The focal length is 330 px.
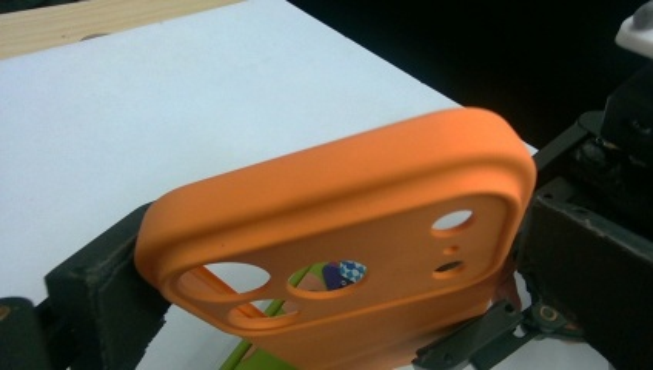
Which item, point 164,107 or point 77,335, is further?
point 164,107

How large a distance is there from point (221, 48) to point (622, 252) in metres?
0.37

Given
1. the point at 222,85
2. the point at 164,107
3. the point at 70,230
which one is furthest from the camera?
the point at 222,85

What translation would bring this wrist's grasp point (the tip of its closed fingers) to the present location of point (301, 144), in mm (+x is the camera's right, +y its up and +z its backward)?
(-32, 42, -180)

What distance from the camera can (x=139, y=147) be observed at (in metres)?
0.24

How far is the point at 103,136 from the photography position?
236 mm

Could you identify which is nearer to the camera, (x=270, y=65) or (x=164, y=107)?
(x=164, y=107)

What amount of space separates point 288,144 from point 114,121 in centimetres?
13.3

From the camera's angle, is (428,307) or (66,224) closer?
(428,307)

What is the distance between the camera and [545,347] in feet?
0.76

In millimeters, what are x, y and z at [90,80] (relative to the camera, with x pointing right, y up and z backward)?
(-189, 83, -266)

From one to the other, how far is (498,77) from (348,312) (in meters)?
0.75

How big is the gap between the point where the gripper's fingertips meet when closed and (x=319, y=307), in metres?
0.04

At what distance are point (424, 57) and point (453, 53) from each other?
0.08 metres

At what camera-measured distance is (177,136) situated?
0.842 feet

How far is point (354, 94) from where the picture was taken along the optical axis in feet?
1.22

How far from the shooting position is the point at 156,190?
8.71 inches

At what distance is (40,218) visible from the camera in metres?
0.19

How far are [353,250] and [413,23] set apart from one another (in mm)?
868

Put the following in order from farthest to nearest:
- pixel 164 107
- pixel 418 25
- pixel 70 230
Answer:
pixel 418 25 > pixel 164 107 > pixel 70 230

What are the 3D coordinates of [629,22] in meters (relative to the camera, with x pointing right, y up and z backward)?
(0.089, 0.048, -0.098)

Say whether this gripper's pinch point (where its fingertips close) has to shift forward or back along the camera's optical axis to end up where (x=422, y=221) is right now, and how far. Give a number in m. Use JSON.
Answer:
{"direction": "back", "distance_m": 0.054}

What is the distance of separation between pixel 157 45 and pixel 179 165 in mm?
158

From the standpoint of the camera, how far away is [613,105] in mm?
115

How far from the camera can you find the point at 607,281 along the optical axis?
66mm

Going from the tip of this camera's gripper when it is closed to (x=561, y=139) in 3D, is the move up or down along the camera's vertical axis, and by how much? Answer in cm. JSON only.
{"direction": "up", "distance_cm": 2.5}

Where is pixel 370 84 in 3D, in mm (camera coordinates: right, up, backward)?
(54, 120, -398)
